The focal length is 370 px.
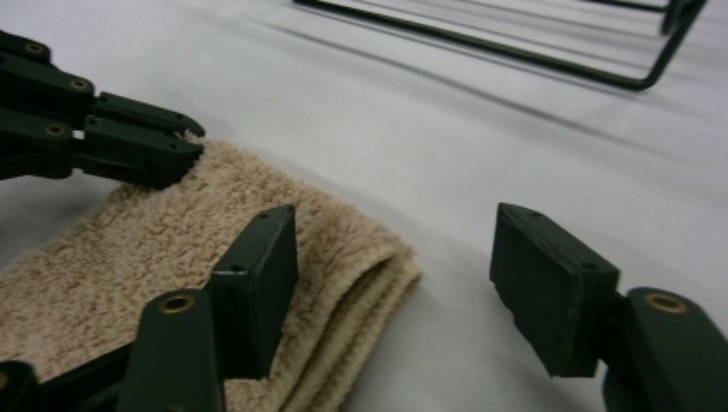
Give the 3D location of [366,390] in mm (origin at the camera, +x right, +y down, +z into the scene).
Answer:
(1, 54, 109)

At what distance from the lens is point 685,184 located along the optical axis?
121 millimetres

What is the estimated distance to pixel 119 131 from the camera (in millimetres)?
137

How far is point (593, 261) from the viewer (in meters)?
0.067

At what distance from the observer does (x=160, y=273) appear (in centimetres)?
12.8

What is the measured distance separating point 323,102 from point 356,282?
103 mm

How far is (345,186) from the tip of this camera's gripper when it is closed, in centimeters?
4.3

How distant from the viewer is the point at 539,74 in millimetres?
159

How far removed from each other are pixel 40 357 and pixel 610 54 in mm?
234

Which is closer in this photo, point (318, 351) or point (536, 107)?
point (318, 351)

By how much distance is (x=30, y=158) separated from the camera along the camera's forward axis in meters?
0.126

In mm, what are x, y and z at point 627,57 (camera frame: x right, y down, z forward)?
(109, -61, 153)

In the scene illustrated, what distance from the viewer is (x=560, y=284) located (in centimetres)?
6.9

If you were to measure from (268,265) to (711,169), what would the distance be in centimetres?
14.3

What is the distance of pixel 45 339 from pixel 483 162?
0.537 ft

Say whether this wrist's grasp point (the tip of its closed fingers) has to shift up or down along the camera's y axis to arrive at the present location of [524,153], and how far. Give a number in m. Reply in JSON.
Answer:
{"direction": "up", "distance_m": 0.026}

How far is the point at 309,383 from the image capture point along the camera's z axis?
0.325 ft

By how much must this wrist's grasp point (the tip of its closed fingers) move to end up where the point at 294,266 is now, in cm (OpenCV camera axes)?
(-2.6, 0.9, -1.8)

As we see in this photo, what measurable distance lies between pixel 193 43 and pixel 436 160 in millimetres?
184

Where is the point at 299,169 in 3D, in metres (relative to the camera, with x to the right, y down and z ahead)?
(-0.027, -0.016, 0.160)

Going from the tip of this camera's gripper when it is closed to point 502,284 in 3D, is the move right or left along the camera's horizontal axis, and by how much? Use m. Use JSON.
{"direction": "right", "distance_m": 0.029}

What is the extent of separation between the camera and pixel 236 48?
22.1cm

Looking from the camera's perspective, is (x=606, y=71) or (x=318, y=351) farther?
(x=606, y=71)

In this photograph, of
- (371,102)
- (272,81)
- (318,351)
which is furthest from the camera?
(272,81)

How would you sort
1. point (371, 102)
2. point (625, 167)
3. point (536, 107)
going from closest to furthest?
point (625, 167), point (536, 107), point (371, 102)

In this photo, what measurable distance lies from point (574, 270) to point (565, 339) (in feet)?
0.044

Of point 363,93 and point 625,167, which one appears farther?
point 363,93
